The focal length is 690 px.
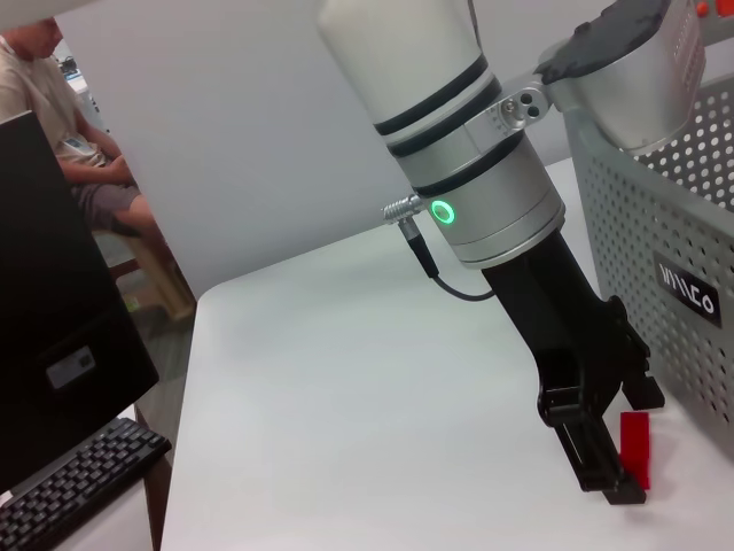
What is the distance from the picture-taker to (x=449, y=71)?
0.928 ft

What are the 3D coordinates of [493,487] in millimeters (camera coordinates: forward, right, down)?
(407, 70, 121)

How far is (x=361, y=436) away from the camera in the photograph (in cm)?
48.0

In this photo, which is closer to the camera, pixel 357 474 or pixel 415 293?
pixel 357 474

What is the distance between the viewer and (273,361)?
0.599 meters

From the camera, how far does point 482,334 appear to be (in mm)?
537

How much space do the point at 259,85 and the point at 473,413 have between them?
0.423 m

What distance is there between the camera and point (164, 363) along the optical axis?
2.293 m

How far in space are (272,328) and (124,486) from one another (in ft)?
1.150

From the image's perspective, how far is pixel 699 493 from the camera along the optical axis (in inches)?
14.22

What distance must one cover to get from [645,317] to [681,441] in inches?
2.84

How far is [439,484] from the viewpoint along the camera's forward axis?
421mm

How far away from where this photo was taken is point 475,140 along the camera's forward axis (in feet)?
0.961

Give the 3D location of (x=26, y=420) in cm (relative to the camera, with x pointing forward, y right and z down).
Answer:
(74.5, -36.8, 15.0)

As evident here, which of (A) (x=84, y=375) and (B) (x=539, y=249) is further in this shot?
(A) (x=84, y=375)

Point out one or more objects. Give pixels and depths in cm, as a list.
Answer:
- block (634, 449): 38.4 cm

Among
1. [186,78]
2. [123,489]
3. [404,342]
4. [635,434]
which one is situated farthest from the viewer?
[123,489]

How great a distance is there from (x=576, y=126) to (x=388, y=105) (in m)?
0.159
